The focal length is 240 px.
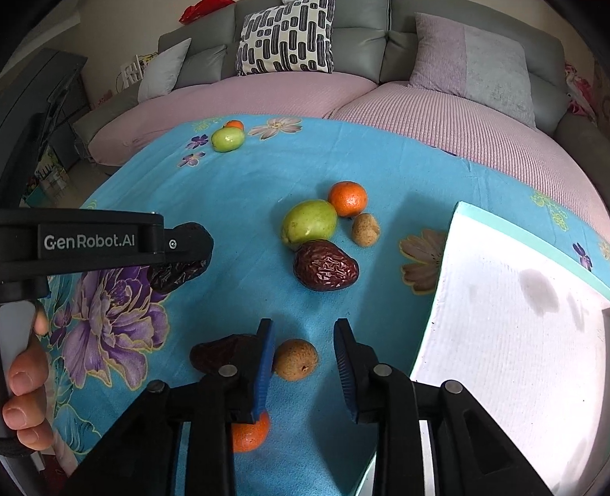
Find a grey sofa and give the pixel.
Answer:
(353, 37)

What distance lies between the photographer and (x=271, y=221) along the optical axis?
21.8 cm

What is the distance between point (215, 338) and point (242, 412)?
0.331 ft

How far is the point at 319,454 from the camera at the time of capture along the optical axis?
0.099 metres

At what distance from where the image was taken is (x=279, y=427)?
11.2 centimetres

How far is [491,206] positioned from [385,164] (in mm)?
134

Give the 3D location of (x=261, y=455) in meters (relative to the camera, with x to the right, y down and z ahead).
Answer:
(-0.025, 0.121, 0.100)

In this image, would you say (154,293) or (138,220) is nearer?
(138,220)

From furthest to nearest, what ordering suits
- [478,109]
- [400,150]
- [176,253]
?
[478,109], [400,150], [176,253]

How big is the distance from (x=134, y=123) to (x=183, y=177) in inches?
34.31

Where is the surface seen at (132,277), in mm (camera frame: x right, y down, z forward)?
(-167, 26, 188)

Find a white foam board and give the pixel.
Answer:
[510,347]

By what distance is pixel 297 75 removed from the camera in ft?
2.063

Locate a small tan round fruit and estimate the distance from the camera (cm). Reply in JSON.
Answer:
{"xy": [296, 359], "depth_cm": 12.0}

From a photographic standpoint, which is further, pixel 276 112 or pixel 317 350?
pixel 276 112

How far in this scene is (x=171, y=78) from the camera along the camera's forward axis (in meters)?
0.941

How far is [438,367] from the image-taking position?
120mm

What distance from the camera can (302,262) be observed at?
0.517ft

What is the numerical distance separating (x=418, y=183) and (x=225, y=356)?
0.244 m

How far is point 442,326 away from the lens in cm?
13.7
